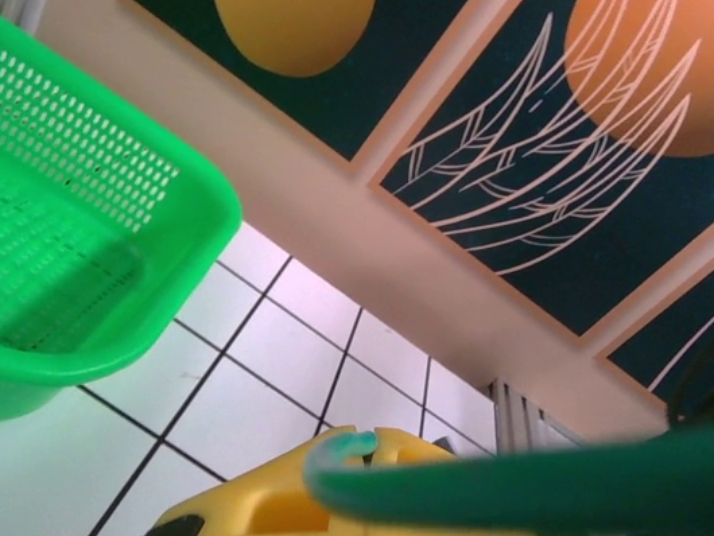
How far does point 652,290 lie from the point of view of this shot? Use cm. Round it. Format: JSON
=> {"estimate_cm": 61}
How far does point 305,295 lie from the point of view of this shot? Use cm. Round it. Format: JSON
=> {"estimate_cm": 57}
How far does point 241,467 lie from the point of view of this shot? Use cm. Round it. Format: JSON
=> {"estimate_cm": 37}
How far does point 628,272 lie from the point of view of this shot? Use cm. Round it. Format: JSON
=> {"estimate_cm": 60}
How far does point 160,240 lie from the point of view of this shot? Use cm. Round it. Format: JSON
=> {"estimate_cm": 44}
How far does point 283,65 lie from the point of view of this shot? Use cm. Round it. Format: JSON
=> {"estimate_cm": 58}
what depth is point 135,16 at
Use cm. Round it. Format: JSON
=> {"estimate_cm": 59}
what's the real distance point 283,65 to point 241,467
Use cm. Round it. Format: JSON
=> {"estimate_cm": 42}
